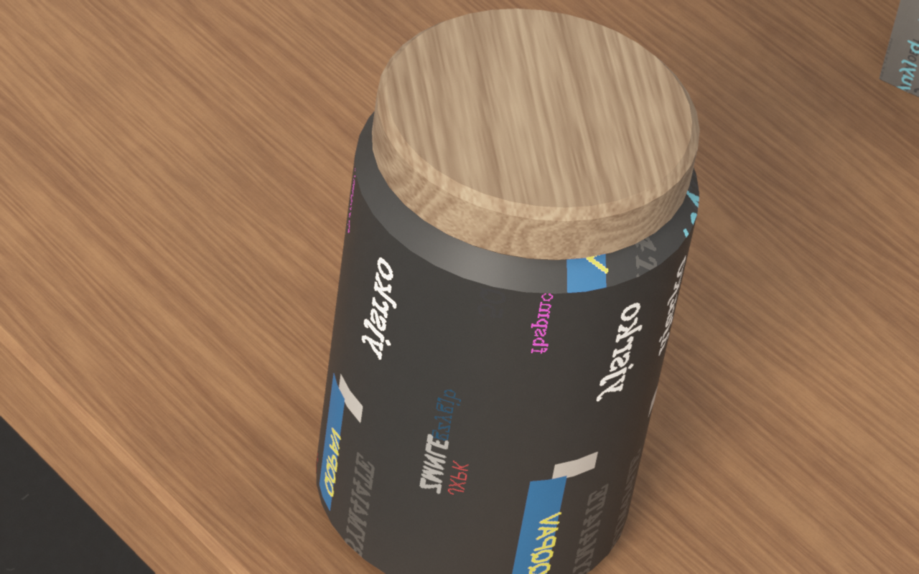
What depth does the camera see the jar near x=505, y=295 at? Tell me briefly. Around 65.1 cm.
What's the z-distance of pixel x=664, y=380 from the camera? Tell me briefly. Around 78.8 cm.
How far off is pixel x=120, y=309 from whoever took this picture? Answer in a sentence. It's about 78.3 cm away.
